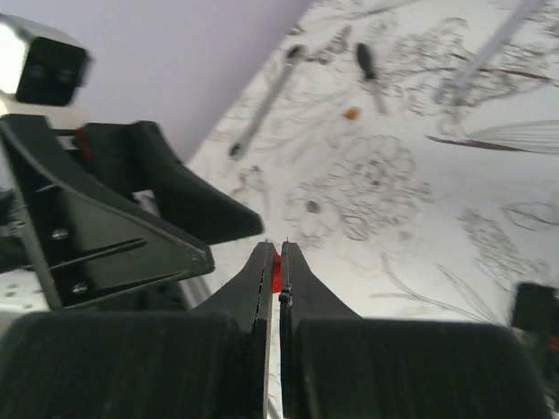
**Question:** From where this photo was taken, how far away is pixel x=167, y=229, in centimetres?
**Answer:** 17.2cm

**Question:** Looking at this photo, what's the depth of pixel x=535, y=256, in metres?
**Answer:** 0.287m

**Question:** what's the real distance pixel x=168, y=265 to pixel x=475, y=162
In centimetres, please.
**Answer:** 31.4cm

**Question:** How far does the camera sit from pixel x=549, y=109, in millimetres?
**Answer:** 328mm

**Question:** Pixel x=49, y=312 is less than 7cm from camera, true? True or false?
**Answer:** True

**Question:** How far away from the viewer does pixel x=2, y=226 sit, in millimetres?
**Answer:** 227mm

